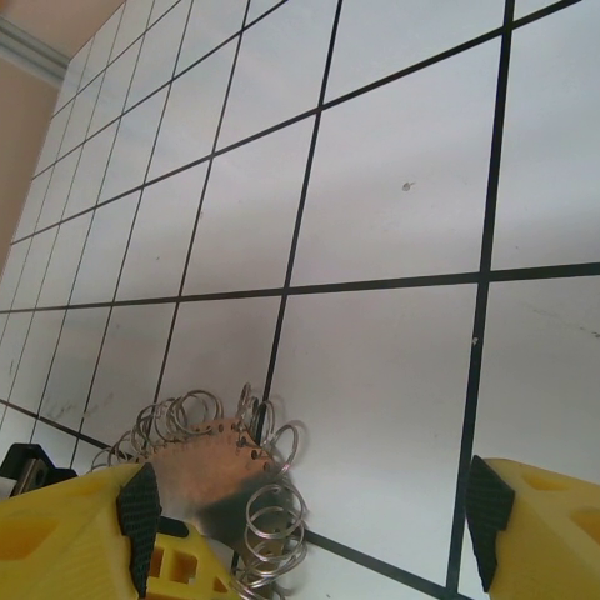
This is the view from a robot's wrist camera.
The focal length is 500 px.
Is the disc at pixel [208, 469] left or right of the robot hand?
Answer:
left
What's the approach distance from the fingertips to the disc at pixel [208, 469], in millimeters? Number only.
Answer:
109
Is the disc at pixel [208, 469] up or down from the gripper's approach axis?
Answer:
down
